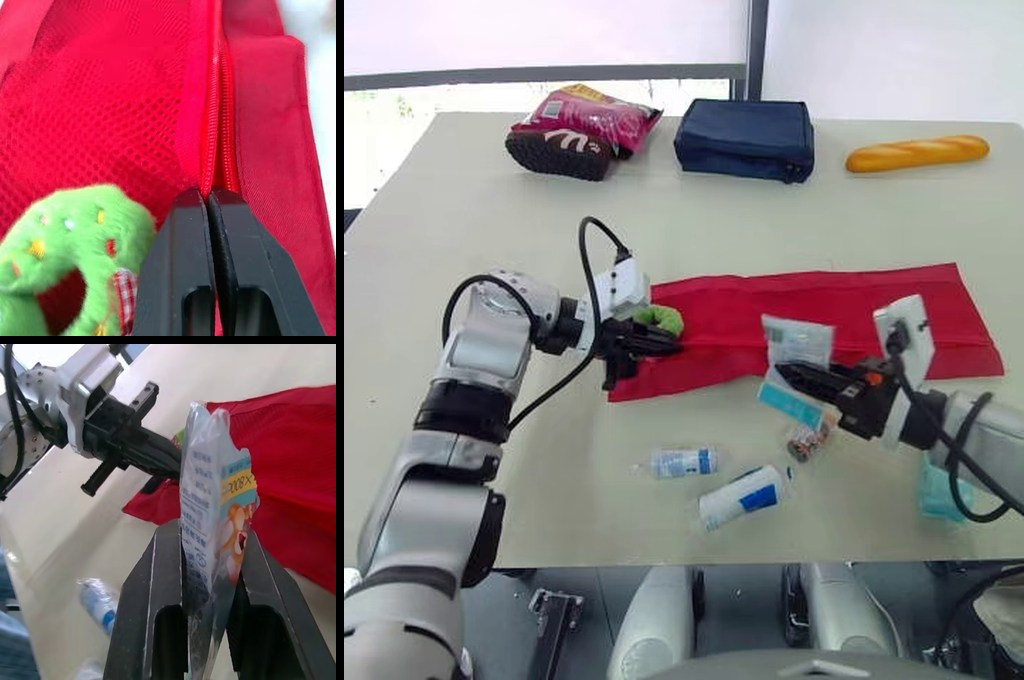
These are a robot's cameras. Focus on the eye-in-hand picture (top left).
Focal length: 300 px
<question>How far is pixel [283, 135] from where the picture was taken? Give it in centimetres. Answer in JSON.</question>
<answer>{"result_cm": 14.0}</answer>
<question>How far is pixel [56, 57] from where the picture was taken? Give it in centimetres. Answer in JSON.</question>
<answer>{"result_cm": 15.9}</answer>
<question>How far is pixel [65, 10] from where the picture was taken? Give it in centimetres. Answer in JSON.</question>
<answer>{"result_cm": 17.3}</answer>
